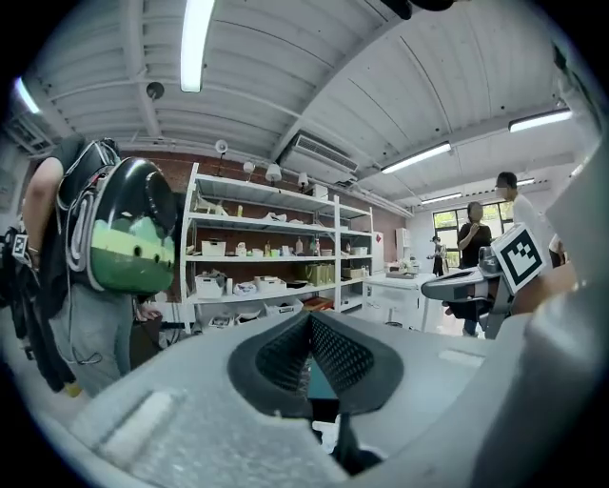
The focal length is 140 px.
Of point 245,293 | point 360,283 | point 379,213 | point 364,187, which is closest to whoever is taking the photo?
point 245,293

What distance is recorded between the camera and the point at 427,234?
451.0 cm

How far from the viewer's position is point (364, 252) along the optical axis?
255.4 centimetres

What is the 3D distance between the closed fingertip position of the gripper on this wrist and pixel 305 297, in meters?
2.447

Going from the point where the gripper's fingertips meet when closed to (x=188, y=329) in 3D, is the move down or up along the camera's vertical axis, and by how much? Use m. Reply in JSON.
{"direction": "down", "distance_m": 0.821}

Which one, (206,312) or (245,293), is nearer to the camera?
(245,293)

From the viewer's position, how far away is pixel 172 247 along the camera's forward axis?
3.876 feet

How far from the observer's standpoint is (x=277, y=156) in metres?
2.181

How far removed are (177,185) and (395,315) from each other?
3.953 m

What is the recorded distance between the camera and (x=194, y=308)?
1507mm

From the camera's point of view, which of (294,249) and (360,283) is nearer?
(294,249)

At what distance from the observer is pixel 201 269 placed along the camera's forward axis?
5.356 ft

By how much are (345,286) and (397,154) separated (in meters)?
2.755

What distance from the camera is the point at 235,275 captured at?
6.094 ft

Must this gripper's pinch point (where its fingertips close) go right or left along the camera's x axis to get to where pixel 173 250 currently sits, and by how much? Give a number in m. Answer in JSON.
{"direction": "left", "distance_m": 1.411}

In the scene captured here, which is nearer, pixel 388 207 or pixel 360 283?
pixel 360 283

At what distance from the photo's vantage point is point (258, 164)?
2.135 meters

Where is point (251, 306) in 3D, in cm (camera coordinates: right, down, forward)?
(-77.9, 93.1, 186.9)

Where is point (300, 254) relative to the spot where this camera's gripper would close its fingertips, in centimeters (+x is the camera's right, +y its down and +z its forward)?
(-9.1, 11.7, 176.2)

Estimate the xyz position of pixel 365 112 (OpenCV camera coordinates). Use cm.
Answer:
(76.8, -165.9, 141.5)

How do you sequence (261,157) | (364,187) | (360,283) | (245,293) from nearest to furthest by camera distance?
(245,293), (261,157), (360,283), (364,187)

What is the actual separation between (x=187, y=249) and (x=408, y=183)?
14.858ft

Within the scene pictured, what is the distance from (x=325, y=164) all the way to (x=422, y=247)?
5.000m

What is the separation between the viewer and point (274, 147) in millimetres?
2160

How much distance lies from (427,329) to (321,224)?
8.222ft

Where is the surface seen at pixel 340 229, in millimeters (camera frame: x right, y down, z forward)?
(517, -181, 2171)

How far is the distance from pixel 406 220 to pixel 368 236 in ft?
12.680
